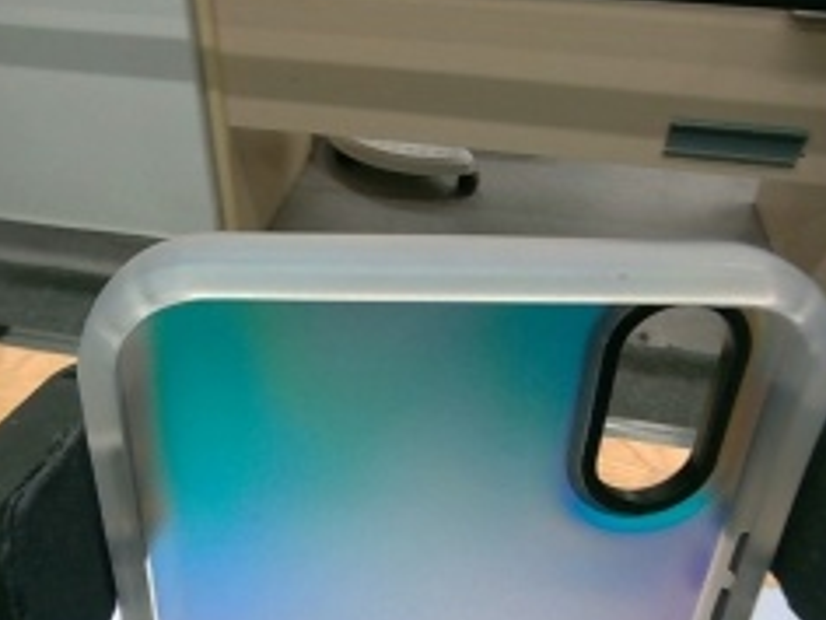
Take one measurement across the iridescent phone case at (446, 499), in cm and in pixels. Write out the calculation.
Physical size ≈ 7.0 cm
Opposite edges: (103, 499), (789, 499)
Size in the image = 789 − 103 = 686 px
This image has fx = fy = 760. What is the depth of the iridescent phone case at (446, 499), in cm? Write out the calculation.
Distance = focal length × physical size / size in the image = 760 × 7.0 / 686 = 7.8 cm
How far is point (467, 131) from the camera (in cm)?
134.3
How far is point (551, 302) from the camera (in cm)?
6.9
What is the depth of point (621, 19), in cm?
116.9
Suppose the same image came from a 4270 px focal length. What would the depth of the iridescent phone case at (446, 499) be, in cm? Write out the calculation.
Distance = focal length × physical size / size in the image = 4270 × 7.0 / 686 = 43.6 cm
